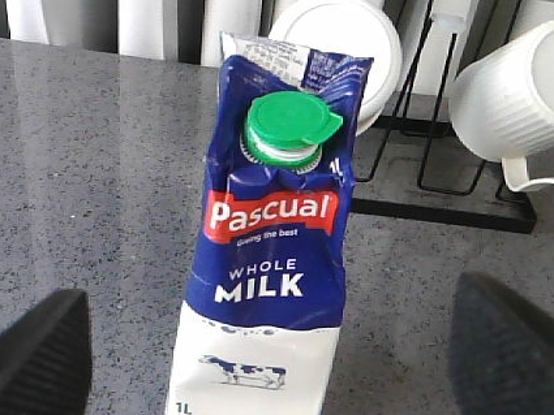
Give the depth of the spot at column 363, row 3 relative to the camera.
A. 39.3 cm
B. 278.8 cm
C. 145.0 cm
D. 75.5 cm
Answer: A
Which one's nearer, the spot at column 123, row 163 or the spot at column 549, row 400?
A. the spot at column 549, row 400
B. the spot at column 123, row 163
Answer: A
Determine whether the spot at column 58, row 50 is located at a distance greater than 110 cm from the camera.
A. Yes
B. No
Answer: B
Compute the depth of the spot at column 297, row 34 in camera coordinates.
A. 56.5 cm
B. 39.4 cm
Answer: B
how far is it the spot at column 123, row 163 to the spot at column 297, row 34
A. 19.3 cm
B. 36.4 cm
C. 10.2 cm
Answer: A
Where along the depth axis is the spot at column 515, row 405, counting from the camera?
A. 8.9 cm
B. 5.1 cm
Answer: A
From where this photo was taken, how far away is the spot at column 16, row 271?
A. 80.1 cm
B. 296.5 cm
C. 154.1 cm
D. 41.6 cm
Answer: D
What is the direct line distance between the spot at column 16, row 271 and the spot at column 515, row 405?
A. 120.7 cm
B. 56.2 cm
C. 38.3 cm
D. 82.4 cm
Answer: C
